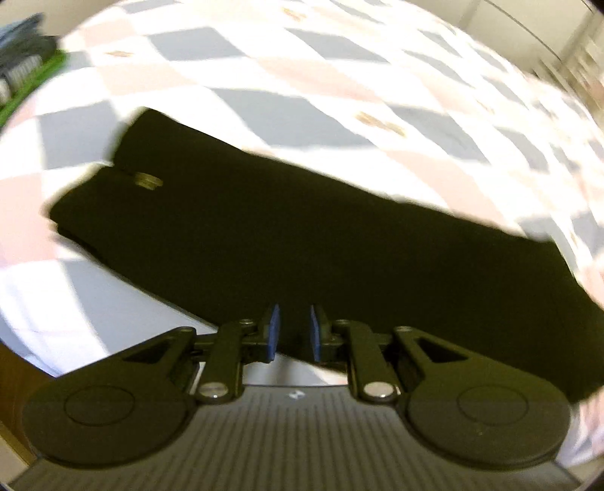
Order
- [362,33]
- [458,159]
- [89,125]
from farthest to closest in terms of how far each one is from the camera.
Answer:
[362,33] > [458,159] > [89,125]

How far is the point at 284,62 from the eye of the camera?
1.240ft

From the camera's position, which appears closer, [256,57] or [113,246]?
[113,246]

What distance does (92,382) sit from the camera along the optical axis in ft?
0.173

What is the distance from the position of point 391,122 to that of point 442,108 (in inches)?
6.14

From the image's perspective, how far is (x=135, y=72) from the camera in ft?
1.028

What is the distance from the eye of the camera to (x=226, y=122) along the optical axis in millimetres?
296

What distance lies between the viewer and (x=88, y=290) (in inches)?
7.27

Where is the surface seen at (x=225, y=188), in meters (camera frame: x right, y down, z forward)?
(-0.066, -0.050, 0.234)

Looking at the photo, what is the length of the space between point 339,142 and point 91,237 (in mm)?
282

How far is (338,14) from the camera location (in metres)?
0.529

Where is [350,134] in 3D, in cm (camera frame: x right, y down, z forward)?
(6.0, -13.9, 32.8)

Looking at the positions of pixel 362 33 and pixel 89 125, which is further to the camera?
pixel 362 33

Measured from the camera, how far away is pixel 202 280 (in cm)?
20.0

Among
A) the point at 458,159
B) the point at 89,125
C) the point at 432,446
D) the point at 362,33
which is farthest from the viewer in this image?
the point at 362,33

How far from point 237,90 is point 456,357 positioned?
1.229ft

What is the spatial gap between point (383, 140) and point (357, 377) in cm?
33.5

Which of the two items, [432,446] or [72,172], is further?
[72,172]

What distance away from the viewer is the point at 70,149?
23.7 cm

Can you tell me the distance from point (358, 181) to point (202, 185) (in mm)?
162

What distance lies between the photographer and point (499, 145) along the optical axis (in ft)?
1.390

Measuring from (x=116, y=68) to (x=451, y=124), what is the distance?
0.569 m

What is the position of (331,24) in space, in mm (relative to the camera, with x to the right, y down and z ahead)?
(67, -502, 489)
